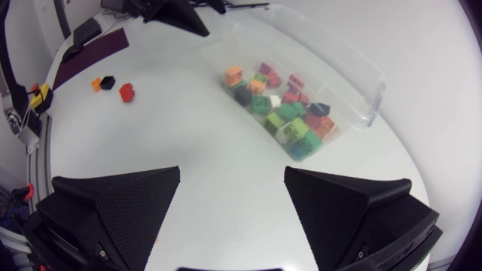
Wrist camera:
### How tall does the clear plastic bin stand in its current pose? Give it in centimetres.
17.8 centimeters

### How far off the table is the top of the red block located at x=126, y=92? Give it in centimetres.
3.1 centimeters

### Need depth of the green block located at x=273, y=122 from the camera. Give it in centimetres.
29.5 centimeters

